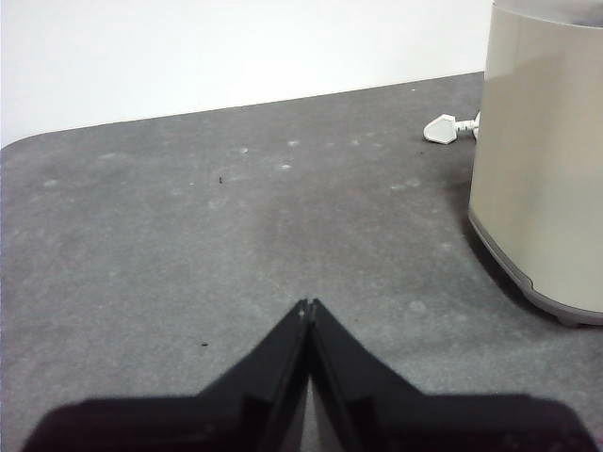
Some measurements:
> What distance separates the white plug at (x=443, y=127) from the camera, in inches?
Roughly 19.8 in from the viewpoint.
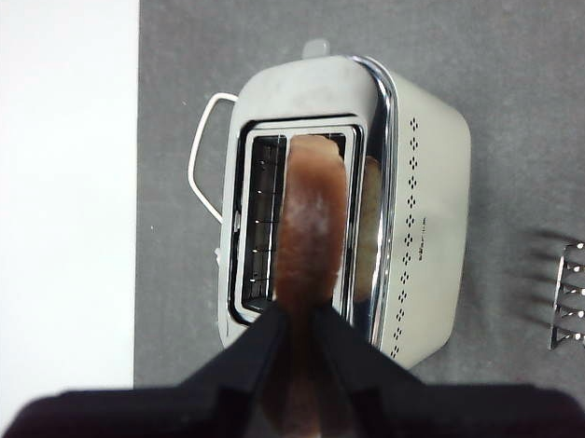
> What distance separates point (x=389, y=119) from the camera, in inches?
Roughly 10.6 in from the viewpoint.
